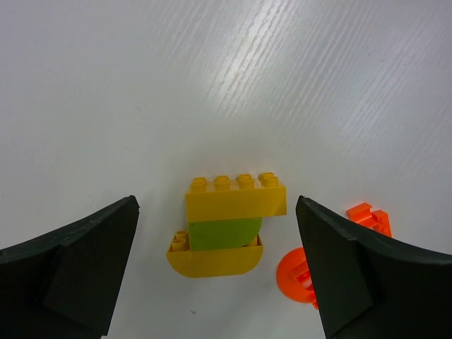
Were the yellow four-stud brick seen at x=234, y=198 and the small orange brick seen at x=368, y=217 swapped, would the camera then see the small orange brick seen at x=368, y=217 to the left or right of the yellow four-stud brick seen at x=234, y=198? left
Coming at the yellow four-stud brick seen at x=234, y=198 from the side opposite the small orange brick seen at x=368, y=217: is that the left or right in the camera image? left
